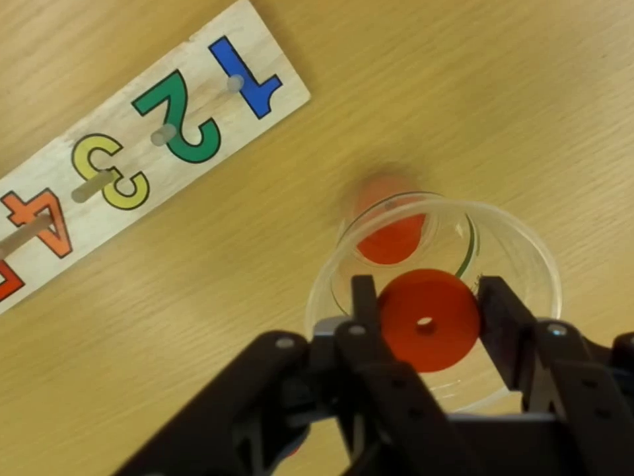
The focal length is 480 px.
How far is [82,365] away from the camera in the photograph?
30.9 centimetres

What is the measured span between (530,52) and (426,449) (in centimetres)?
22.8

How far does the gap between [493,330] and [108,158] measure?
197mm

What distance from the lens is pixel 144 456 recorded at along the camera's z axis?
8.5cm

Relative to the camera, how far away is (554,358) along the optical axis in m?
0.108

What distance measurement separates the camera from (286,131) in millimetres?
254

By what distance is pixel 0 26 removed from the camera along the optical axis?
0.232m

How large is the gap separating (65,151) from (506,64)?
0.735 ft

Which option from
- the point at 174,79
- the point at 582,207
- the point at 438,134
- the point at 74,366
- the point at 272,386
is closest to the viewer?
the point at 272,386

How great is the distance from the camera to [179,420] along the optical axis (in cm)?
9.3

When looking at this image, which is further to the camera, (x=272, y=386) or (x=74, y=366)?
(x=74, y=366)

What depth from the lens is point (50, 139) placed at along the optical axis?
0.253m

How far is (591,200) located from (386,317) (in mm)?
181

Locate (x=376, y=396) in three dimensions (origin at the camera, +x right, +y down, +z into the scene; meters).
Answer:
(0.011, 0.030, 0.092)

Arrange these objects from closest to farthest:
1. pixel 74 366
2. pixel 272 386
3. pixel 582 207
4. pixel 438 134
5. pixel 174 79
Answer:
pixel 272 386
pixel 174 79
pixel 438 134
pixel 582 207
pixel 74 366

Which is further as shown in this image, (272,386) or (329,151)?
(329,151)

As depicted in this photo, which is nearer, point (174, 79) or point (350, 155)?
point (174, 79)

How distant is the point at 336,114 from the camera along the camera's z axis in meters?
0.251

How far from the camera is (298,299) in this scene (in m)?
0.296

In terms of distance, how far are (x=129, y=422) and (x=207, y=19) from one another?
257mm

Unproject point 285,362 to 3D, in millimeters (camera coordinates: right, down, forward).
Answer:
(-7, 28, 111)

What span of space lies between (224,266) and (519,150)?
17.9 centimetres

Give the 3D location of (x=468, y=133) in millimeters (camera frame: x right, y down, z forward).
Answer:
(82, -56, 258)
